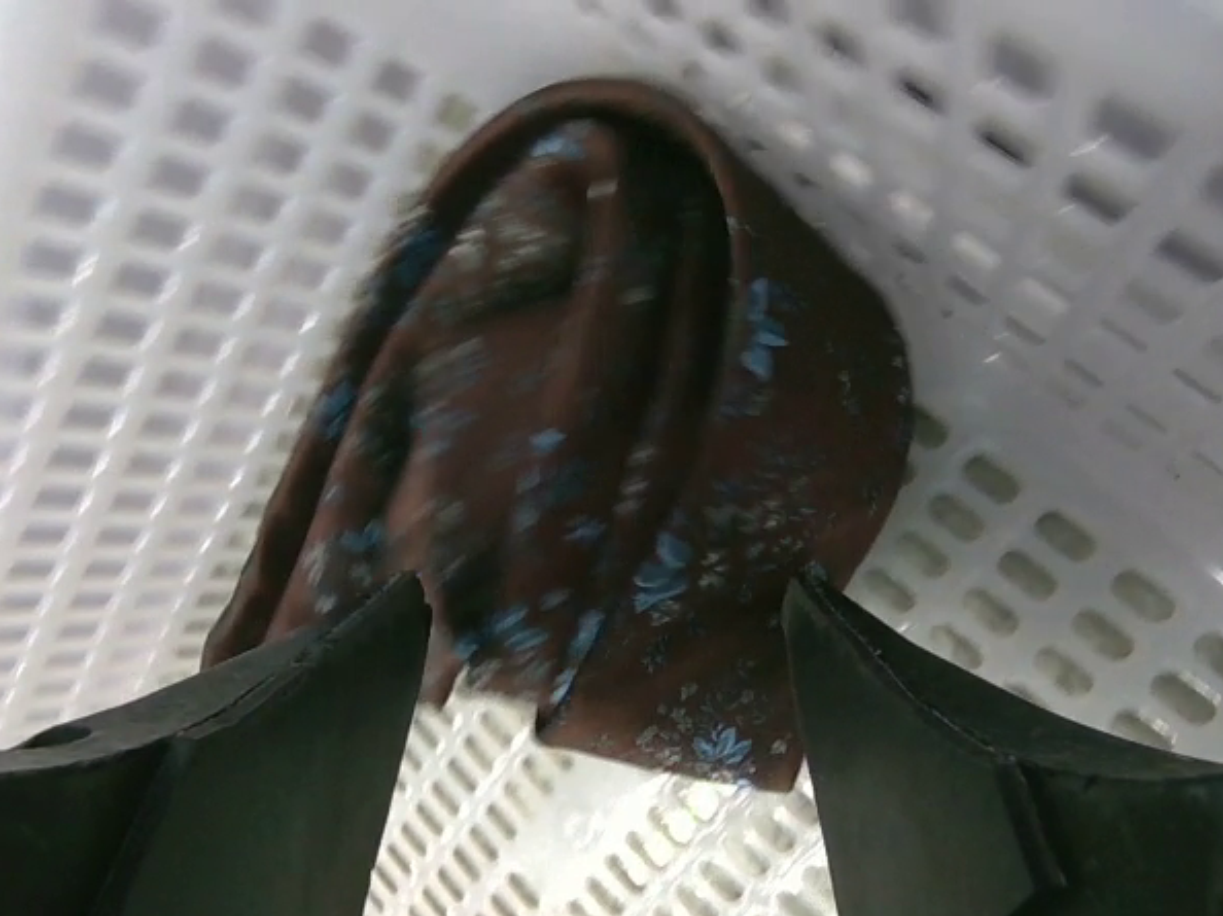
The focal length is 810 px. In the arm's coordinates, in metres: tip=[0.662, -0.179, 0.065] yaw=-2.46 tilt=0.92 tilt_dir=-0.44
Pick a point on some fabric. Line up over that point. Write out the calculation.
Fabric: at (612, 400)
Going straight down, the gripper lands at: (606, 590)
Error right in the image ≈ 0.010 m
Error up in the image ≈ 0.034 m
Image right, in the arm's axes = (cos(yaw), sin(yaw)) = (cos(-2.46), sin(-2.46)) = (-0.777, -0.630)
Image up, in the arm's axes = (-sin(yaw), cos(yaw)) = (0.630, -0.777)
Move = error right × image right + error up × image up = 0.010 × (-0.777, -0.630) + 0.034 × (0.630, -0.777) = (0.014, -0.033) m
Target = tip + move = (0.662, -0.179) + (0.014, -0.033) = (0.676, -0.212) m
Distance to move = √(0.014² + (-0.033)²) = 0.036 m
Lined up before moving (within 0.02 m)? 0.036 ≥ 0.02, so no
